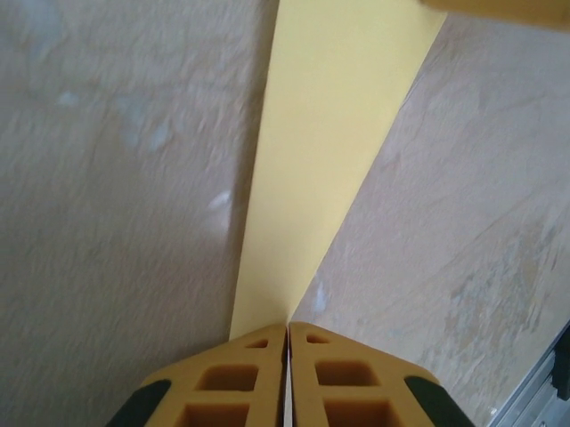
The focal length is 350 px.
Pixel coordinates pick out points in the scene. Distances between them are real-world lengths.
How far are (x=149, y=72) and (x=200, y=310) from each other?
5.0 cm

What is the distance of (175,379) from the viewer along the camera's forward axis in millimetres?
65

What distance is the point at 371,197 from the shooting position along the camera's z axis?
0.327 feet

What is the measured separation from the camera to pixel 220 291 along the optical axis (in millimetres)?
79

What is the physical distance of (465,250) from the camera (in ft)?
0.457

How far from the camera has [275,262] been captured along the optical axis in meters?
0.085

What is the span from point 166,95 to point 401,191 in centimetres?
7.4

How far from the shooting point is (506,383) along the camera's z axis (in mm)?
216

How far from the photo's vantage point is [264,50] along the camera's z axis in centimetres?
7.0

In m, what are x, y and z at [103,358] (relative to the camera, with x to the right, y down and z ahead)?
(-0.035, 0.029, 0.068)

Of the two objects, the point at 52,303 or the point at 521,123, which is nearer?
the point at 52,303

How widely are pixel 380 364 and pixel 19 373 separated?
0.216ft

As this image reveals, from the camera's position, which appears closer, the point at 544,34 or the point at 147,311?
the point at 147,311

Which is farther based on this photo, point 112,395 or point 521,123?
point 521,123

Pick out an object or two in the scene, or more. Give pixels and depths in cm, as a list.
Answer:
- paper [329, 133]: 8.4 cm

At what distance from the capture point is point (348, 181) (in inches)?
3.61

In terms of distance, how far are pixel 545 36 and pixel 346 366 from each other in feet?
0.475

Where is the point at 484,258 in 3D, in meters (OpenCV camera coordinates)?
(0.089, 0.021, 0.151)
